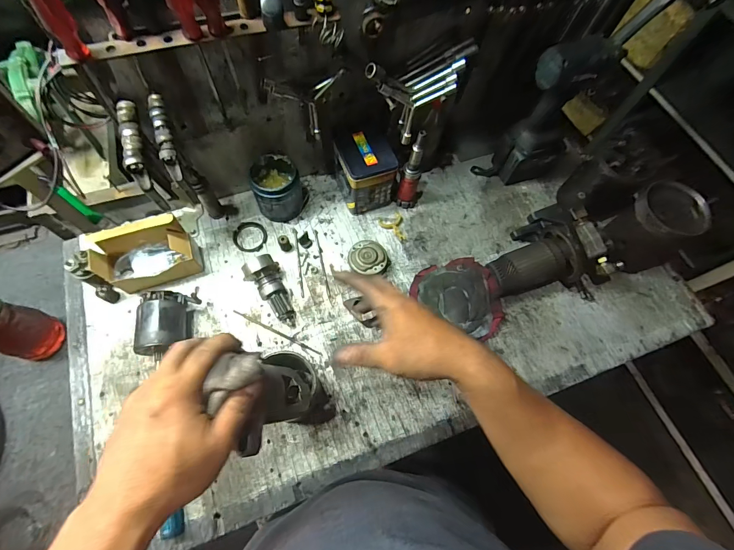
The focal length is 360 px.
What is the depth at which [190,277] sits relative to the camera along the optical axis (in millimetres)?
675

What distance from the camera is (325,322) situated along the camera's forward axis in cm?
65.4

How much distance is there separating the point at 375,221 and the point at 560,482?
53.2 centimetres

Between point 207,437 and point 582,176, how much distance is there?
0.757m

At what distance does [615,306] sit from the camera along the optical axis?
0.708 metres

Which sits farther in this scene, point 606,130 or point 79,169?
point 606,130

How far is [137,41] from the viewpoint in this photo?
0.420 metres

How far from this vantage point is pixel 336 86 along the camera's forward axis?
0.602 metres

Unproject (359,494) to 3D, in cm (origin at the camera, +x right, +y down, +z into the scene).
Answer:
(-0.8, 23.0, 37.4)

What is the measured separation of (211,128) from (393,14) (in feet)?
1.091

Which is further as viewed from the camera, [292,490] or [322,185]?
[322,185]

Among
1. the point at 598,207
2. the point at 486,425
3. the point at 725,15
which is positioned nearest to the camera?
the point at 486,425

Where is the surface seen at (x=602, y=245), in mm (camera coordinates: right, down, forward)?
(407, -51, 618)

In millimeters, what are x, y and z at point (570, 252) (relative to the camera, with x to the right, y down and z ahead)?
(358, -40, 628)

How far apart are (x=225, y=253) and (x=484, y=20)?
0.599 metres

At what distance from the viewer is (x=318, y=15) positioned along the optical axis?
1.477 feet

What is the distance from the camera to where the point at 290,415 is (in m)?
0.393

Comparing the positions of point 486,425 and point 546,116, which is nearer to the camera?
point 486,425

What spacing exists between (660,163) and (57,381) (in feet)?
5.941

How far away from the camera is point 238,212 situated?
0.737 m

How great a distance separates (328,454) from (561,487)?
1.134ft

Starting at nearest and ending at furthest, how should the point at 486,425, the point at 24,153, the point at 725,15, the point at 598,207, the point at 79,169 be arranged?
the point at 486,425 < the point at 24,153 < the point at 598,207 < the point at 79,169 < the point at 725,15

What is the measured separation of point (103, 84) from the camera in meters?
0.466
